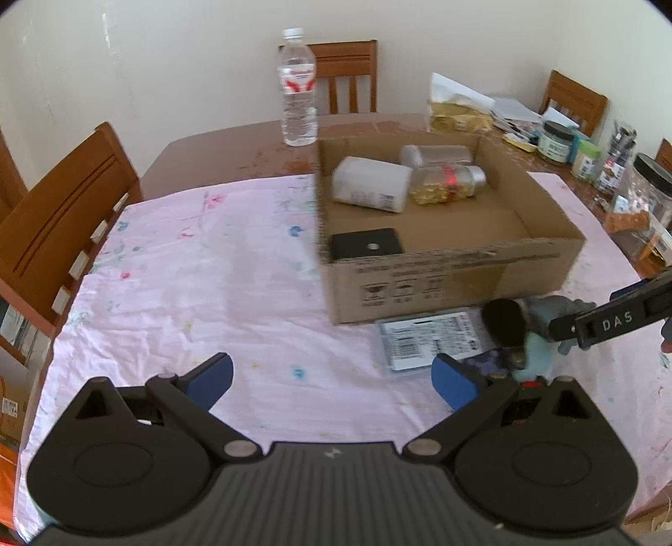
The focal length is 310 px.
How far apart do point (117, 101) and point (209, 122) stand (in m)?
0.480

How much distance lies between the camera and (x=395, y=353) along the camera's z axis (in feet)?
0.787

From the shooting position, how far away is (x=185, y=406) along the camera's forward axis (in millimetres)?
74

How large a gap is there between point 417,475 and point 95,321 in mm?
363

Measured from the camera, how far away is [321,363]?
248mm

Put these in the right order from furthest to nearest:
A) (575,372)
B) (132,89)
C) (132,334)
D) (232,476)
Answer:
(132,89) > (132,334) > (575,372) > (232,476)

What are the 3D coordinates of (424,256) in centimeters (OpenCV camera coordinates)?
(6.5, -1.8, 21.5)

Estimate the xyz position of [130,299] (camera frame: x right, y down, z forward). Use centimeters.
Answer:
(-22.6, 1.9, 29.8)

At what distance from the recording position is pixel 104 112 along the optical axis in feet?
3.269

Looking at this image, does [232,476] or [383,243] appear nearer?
[232,476]

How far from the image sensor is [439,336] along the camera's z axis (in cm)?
24.7

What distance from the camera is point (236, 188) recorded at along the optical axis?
1.402 ft

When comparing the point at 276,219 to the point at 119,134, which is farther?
the point at 119,134

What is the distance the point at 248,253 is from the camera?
33.5 centimetres

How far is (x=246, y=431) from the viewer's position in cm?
20.9

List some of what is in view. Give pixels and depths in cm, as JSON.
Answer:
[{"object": "table", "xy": [219, 142], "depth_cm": 58.1}]

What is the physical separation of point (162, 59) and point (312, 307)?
1322 millimetres

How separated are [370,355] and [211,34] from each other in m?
1.317
